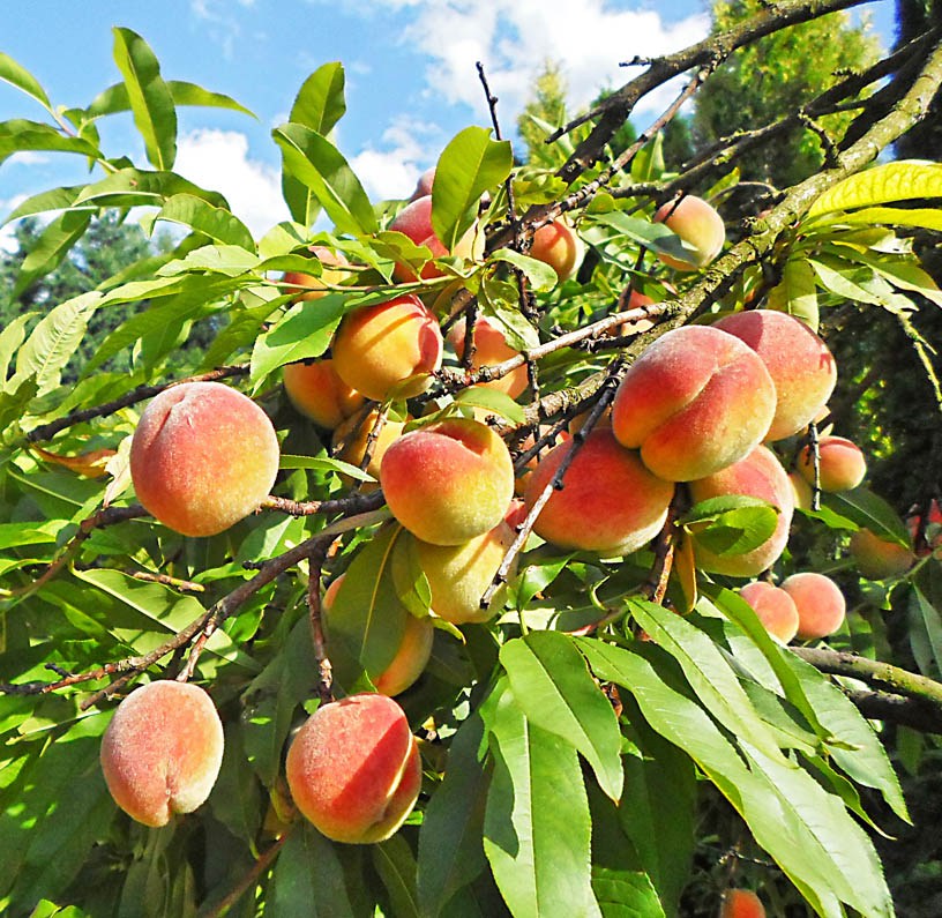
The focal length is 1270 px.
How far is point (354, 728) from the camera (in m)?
0.569
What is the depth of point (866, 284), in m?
0.634
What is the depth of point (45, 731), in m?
0.677
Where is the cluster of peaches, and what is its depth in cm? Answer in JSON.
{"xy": [471, 501], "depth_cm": 54.0}
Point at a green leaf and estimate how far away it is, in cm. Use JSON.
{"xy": [566, 701], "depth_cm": 50.7}
